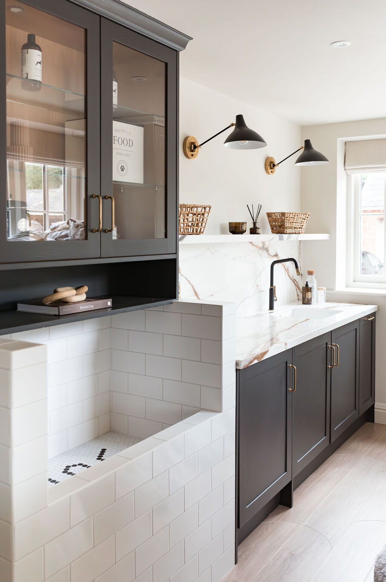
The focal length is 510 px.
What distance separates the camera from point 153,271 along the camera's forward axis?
83.6 inches

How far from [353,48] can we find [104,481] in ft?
7.15

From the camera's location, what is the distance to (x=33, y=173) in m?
1.42

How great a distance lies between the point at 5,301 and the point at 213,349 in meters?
0.80

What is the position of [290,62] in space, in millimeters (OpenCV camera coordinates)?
(495, -1160, 2584)

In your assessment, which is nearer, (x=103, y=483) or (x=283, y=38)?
(x=103, y=483)

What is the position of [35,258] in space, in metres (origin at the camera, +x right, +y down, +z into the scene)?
(-0.44, -0.09, 1.43)

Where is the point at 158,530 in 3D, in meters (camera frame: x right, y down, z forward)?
(-0.12, 0.81, 1.73)

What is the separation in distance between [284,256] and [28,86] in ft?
9.53

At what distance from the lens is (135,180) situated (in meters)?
1.80

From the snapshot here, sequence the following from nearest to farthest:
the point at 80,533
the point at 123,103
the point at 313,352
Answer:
the point at 80,533 < the point at 123,103 < the point at 313,352

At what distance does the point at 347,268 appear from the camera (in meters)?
4.34

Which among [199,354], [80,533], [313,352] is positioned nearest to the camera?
[80,533]

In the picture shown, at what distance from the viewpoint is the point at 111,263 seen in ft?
7.13

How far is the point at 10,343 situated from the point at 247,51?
185 cm

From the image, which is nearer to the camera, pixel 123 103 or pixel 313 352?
pixel 123 103

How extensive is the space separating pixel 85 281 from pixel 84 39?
0.89 m

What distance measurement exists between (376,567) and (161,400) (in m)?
1.01

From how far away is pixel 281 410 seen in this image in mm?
2566

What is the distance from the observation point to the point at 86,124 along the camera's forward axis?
157cm

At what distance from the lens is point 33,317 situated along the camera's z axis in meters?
1.57

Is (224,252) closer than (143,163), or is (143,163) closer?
(143,163)

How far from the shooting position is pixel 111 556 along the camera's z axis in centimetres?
153
